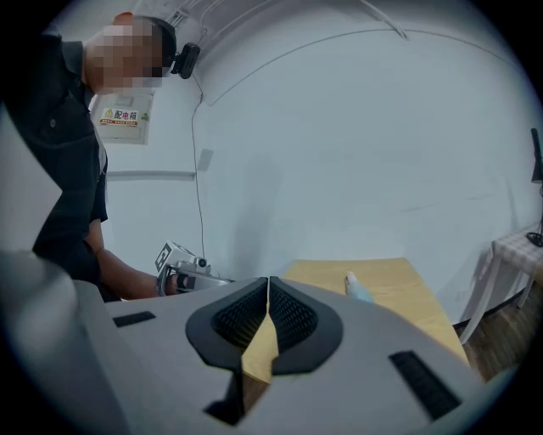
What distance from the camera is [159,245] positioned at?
0.697 meters

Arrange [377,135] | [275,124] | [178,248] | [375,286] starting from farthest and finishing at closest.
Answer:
[275,124]
[377,135]
[375,286]
[178,248]

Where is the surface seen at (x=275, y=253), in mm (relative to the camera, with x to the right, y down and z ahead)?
(25, 242, 804)

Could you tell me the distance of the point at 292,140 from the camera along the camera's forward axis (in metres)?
0.645

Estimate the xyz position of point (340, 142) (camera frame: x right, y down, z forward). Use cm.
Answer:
(33.8, -35.9, 53.4)

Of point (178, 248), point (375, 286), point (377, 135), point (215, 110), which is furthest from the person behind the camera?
point (215, 110)

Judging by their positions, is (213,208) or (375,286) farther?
(213,208)

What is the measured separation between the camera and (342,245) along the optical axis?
60.8 centimetres

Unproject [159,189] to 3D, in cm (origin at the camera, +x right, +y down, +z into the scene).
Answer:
(-78.5, -18.7, 72.1)

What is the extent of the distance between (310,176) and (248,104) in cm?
68.9

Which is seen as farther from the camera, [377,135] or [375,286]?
[377,135]

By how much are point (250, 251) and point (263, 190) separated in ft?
1.448

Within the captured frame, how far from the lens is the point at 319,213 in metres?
0.643

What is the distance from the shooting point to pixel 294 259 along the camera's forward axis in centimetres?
74.6

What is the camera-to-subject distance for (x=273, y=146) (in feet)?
2.299

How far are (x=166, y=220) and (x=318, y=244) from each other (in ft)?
3.307

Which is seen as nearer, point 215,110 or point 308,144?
point 308,144

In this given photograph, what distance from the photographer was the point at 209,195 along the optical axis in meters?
1.033

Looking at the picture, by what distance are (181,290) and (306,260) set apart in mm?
652

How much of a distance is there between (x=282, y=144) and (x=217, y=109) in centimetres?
75.5

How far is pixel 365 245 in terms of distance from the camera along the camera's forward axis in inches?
21.75

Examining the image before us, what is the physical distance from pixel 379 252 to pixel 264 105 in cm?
108.2

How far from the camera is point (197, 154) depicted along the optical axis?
35.01 inches
